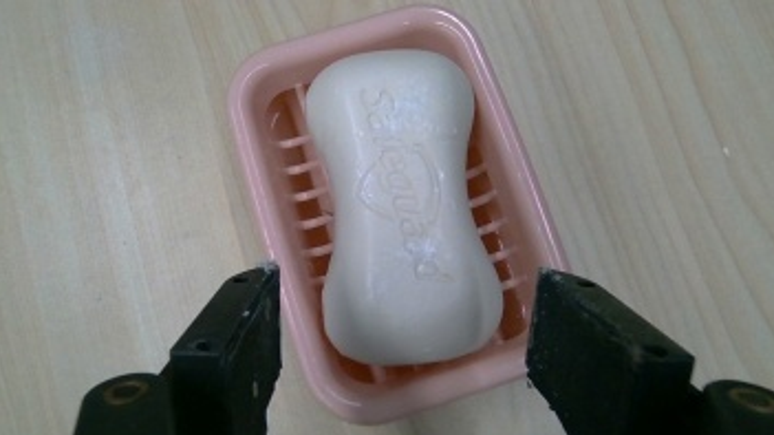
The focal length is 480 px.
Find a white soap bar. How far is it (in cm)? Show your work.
Pixel: (404, 208)
Opposite edges: (390, 52), (418, 362)
Size in pixels = sqrt((418 - 390)^2 + (362 - 52)^2) = 311 px
True size: about 8.9 cm
Depth = focal length * true size / size in pixels = 480 * 8.9 / 311 = 13.7 cm
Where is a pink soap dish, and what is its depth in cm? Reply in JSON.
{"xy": [261, 142], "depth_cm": 15.0}
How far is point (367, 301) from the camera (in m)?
0.13
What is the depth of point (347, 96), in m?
0.14
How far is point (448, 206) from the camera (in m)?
0.13
